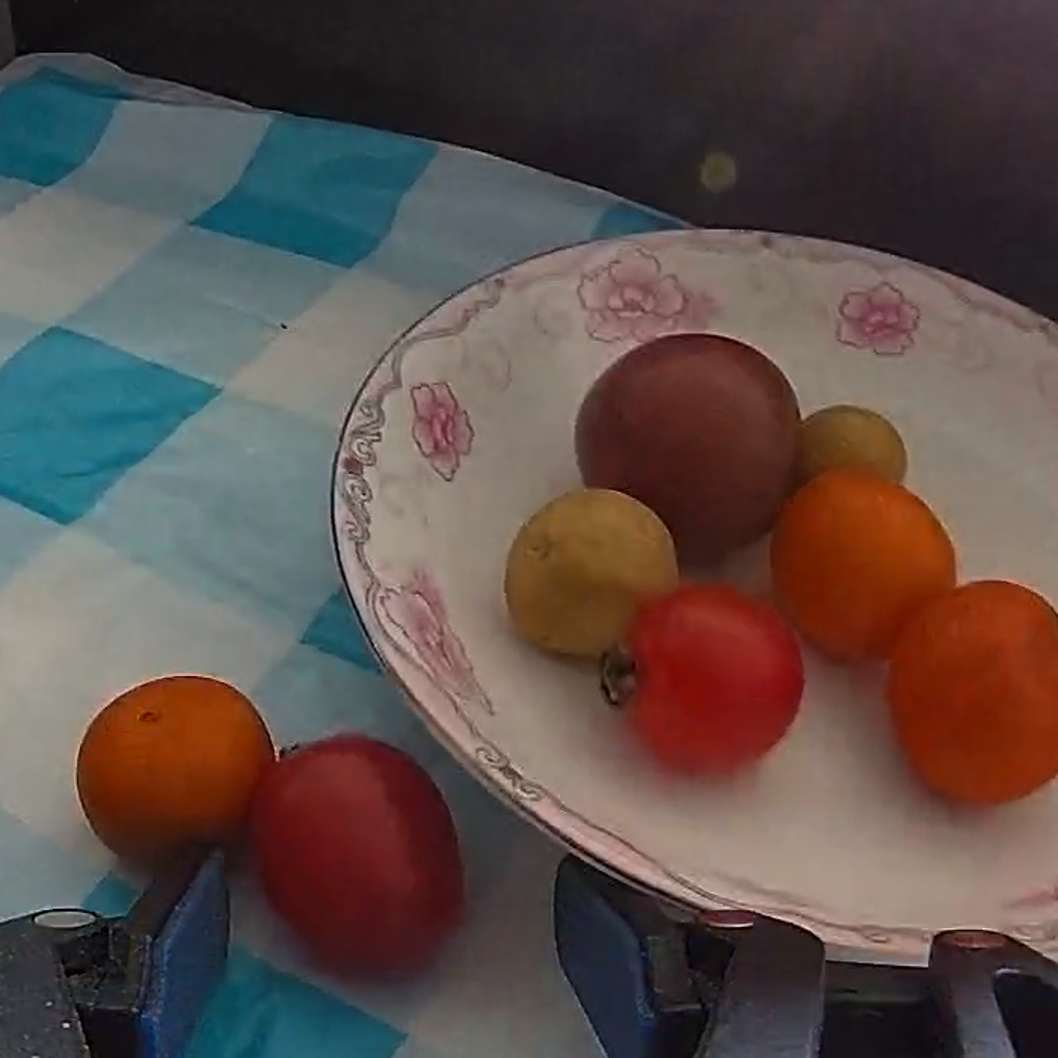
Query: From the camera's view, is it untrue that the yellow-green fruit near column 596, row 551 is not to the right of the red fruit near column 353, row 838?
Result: Yes.
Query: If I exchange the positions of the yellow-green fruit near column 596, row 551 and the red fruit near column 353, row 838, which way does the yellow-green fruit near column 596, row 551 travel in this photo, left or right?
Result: Left.
